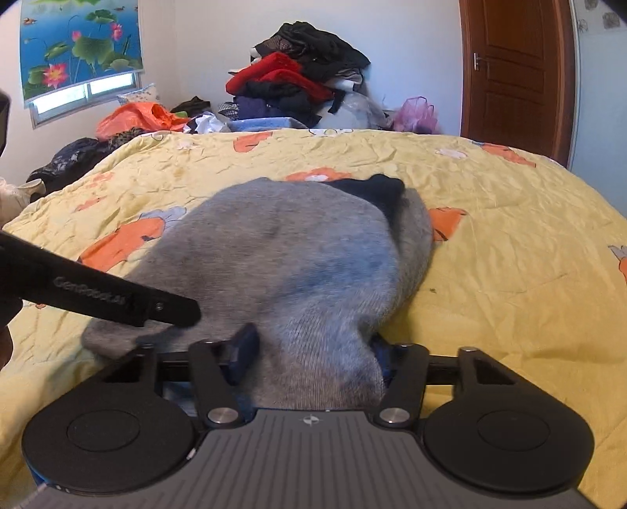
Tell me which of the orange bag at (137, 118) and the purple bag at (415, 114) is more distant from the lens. That's the purple bag.
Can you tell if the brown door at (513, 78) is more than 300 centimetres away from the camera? no
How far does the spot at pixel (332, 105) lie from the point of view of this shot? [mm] Its depth is about 1773 millimetres.
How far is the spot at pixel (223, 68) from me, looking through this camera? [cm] The camera is 227.3 centimetres from the spot at pixel (223, 68).
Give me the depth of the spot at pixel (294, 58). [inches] Close to 62.9 inches.
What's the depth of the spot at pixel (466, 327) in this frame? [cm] 16.3 centimetres from the camera.
